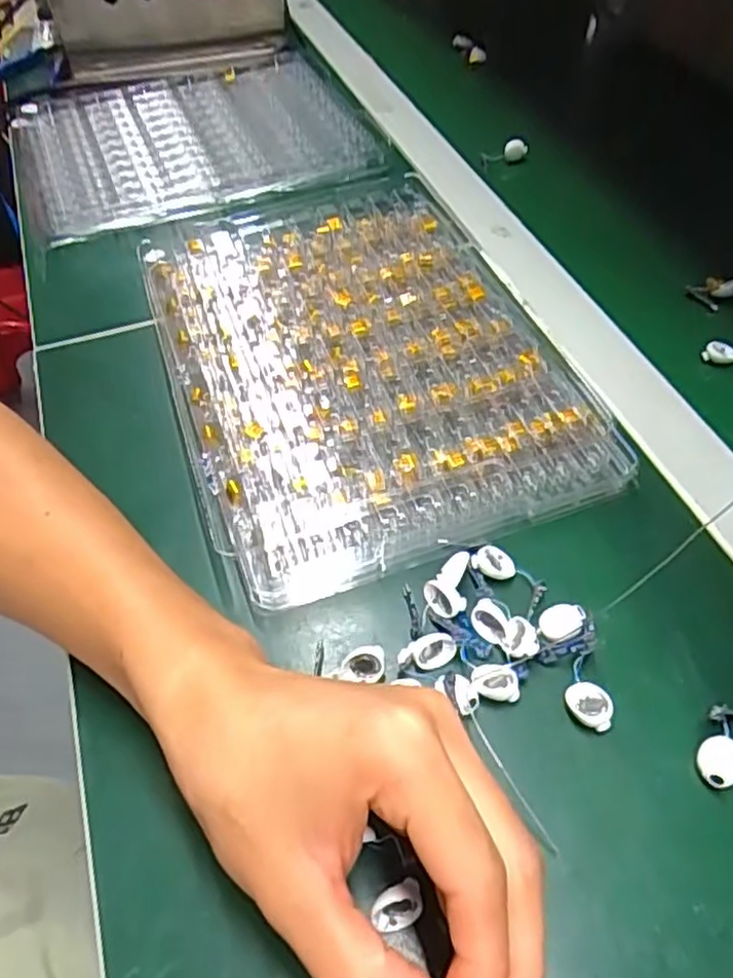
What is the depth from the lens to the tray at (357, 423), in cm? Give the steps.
Opposite edges: (209, 536), (598, 398)
True size across the view ≈ 23.2 cm
Apparent size = √((598 - 209)² + (536 - 398)²) = 413 px
Focal length ≈ 710 px
Distance = focal length × true size / apparent size = 710 × 23.2 / 413 = 39.9 cm
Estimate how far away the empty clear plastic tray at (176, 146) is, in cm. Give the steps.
Opposite edges: (18, 177), (355, 110)
True size across the view ≈ 27.5 cm
Apparent size = √((355 - 18)² + (177 - 110)²) = 344 px
Distance = focal length × true size / apparent size = 710 × 27.5 / 344 = 56.8 cm
